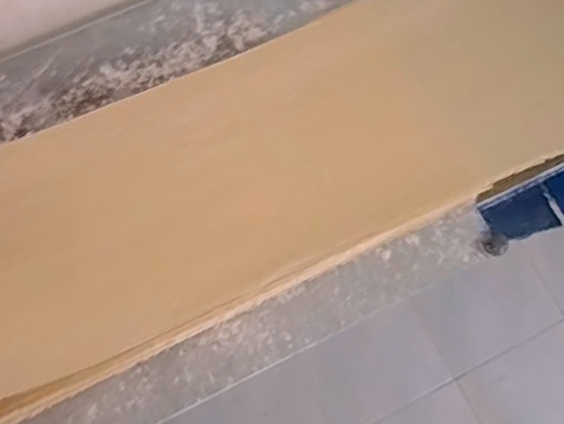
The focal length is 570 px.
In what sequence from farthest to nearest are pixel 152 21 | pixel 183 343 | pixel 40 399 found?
pixel 152 21
pixel 183 343
pixel 40 399

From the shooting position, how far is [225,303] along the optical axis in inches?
19.94

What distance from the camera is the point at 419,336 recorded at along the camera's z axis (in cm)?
133.3

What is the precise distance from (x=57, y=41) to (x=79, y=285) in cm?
25.2

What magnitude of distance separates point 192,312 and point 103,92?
239mm

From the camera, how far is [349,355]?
1310mm

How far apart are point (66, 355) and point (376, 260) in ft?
0.970

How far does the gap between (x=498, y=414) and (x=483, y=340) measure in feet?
0.534

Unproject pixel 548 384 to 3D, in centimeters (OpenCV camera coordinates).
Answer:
(58.0, 38.2, 138.0)

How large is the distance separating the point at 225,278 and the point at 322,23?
27.6 cm

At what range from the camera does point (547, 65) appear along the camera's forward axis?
0.580 m

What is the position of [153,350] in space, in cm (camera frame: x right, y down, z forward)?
(-11.8, 12.4, 50.1)

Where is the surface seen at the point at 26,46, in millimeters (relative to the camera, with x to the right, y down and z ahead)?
(-262, -169, 541)

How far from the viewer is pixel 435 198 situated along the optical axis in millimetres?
555

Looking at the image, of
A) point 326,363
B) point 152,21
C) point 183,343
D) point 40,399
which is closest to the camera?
point 40,399

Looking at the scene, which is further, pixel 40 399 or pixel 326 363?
pixel 326 363

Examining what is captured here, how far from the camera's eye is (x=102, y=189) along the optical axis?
1.682ft

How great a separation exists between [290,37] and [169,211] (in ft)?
0.714

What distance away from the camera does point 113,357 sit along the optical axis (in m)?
0.470

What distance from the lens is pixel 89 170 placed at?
20.26 inches

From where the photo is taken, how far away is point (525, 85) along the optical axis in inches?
22.93

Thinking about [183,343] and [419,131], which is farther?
[419,131]

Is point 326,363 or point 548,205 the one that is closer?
point 548,205
